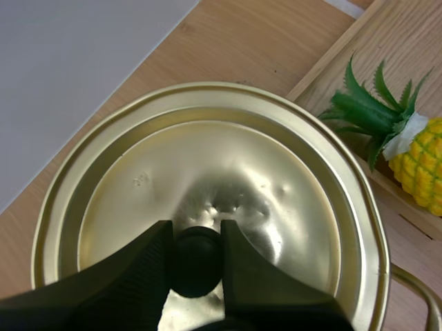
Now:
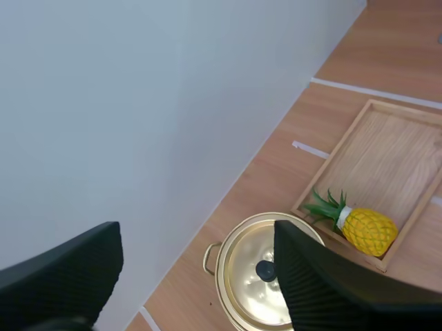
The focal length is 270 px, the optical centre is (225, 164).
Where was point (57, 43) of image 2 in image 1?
out of view
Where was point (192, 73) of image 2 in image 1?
out of view
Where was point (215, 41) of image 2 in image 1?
out of view
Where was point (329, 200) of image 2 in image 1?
[380, 95]
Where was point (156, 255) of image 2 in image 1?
out of view
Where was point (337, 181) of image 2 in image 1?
[373, 62]
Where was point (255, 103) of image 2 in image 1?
out of view
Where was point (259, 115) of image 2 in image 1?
out of view
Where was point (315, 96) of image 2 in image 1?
out of view
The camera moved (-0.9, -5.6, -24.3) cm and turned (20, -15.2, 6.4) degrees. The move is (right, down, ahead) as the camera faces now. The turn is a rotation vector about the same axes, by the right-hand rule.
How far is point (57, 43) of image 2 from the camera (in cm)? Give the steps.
Match in image 1: out of view, so can't triangulate
Depth ≈ 25.4 cm
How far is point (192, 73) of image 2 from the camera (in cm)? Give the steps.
Match in image 1: out of view, so can't triangulate
Depth ≈ 38.2 cm
